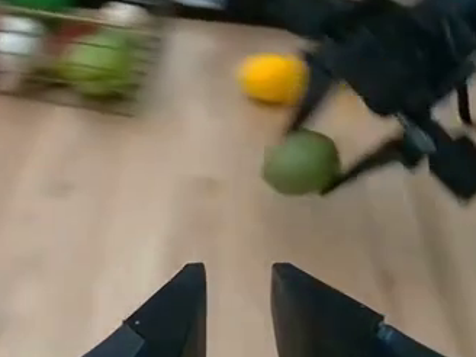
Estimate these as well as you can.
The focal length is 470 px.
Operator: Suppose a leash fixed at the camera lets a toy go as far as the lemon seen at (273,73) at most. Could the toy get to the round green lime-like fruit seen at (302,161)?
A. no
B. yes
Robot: B
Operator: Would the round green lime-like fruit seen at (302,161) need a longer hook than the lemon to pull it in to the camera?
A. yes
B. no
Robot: B
